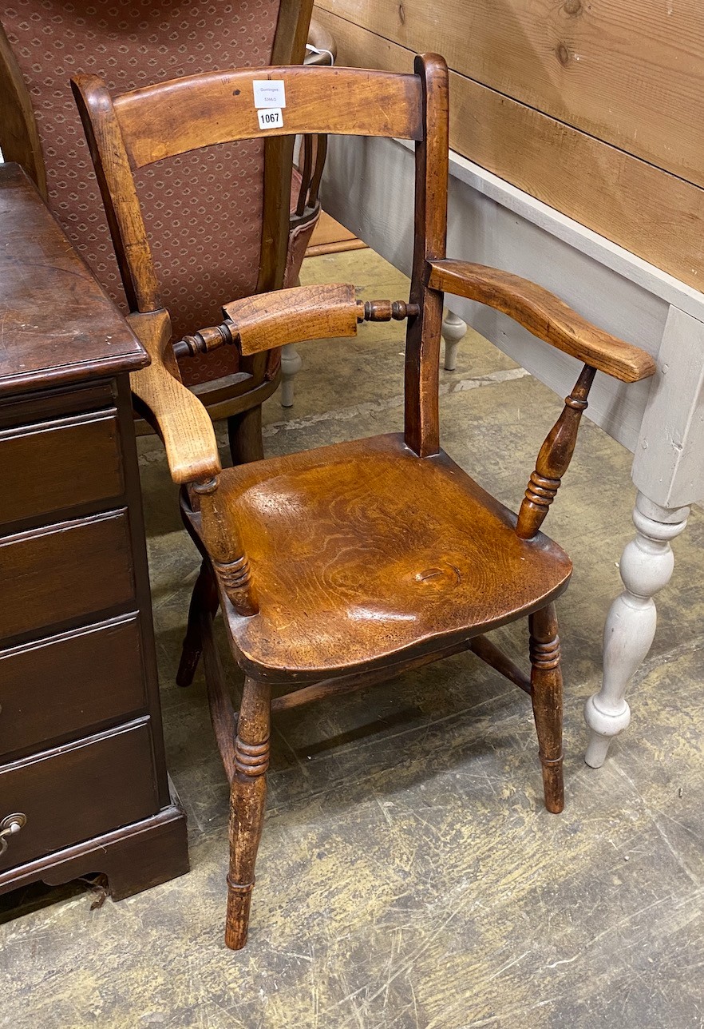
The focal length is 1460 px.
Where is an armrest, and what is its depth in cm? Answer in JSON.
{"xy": [543, 317], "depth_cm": 198.8}
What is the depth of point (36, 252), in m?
1.866
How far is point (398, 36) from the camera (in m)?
2.408
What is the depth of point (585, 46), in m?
1.988
